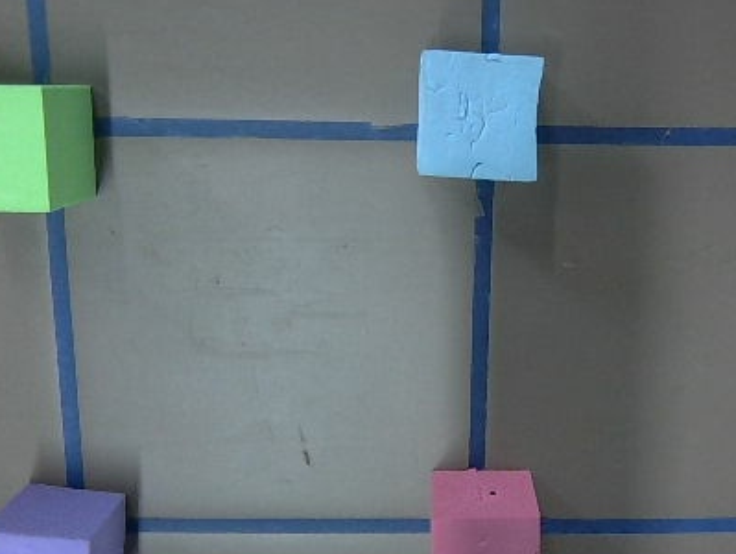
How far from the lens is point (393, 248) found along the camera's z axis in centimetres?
48.8

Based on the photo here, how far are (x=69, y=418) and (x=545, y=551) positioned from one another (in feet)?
0.976

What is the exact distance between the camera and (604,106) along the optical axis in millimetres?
464

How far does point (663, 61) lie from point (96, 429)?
0.387 m

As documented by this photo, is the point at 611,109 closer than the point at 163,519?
Yes

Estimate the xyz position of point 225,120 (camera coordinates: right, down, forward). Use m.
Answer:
(-0.077, -0.085, 0.480)

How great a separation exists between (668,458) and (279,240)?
26.7cm

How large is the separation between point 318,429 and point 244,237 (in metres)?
0.122

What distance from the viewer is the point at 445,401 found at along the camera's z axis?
505mm

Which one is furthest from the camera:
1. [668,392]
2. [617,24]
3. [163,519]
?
[163,519]

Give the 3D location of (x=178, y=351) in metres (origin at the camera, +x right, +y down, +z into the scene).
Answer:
(-0.109, 0.043, 0.509)

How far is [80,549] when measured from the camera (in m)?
0.472

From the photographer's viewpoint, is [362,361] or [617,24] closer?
[617,24]

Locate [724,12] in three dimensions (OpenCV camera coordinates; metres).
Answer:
(0.192, -0.144, 0.450)

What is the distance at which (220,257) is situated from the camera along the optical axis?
49.6cm

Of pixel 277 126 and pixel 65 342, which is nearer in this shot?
pixel 277 126

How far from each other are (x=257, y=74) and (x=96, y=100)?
0.088m

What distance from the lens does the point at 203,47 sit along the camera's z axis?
0.473 m

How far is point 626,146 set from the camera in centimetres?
46.8

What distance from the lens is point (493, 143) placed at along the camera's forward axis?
0.414 metres

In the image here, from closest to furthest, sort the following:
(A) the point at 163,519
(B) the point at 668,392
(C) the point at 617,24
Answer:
(C) the point at 617,24 → (B) the point at 668,392 → (A) the point at 163,519

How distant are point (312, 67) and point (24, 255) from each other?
0.194 metres

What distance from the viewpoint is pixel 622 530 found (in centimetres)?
51.5
